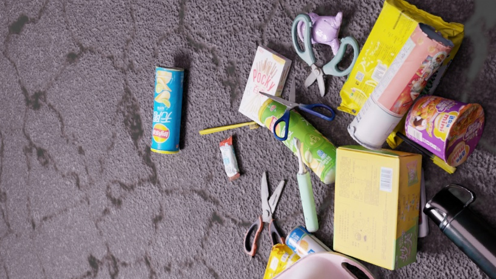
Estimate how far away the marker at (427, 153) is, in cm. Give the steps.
Edges: (395, 135), (454, 172)
Actual size across the view ≈ 12.4 cm
Size in pixels = sqrt((454 - 395)^2 + (172 - 135)^2) = 70 px
Focal length ≈ 560 px
Distance = focal length * actual size / size in pixels = 560 * 12.4 / 70 = 99.2 cm
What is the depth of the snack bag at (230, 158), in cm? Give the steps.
Edges: (225, 139), (234, 180)
Actual size across the view ≈ 9.9 cm
Size in pixels = sqrt((234 - 225)^2 + (180 - 139)^2) = 42 px
Distance = focal length * actual size / size in pixels = 560 * 9.9 / 42 = 132.0 cm
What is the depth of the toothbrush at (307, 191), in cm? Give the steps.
Edges: (297, 139), (313, 232)
Actual size across the view ≈ 19.3 cm
Size in pixels = sqrt((313 - 297)^2 + (232 - 139)^2) = 94 px
Distance = focal length * actual size / size in pixels = 560 * 19.3 / 94 = 115.0 cm
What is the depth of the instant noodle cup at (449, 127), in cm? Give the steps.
Edges: (414, 102), (476, 144)
Actual size across the view ≈ 12.8 cm
Size in pixels = sqrt((476 - 414)^2 + (144 - 102)^2) = 75 px
Distance = focal length * actual size / size in pixels = 560 * 12.8 / 75 = 95.6 cm
